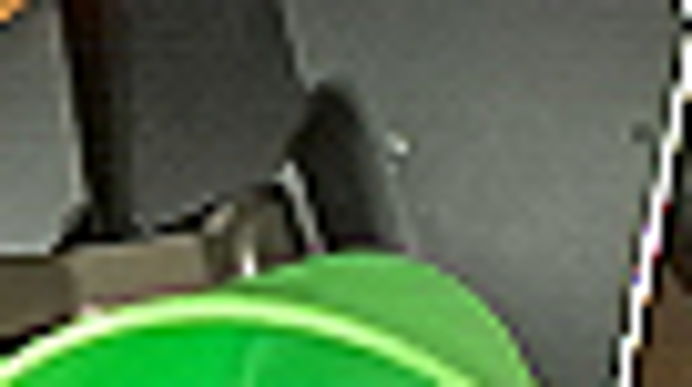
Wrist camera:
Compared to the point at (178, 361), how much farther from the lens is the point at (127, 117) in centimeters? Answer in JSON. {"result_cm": 51.8}
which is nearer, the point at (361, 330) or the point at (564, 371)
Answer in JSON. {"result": "point at (361, 330)"}
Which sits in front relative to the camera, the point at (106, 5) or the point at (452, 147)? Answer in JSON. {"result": "point at (452, 147)"}
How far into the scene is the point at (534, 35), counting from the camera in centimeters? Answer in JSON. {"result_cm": 48.0}
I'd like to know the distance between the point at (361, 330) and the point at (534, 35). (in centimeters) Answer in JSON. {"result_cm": 37.1}
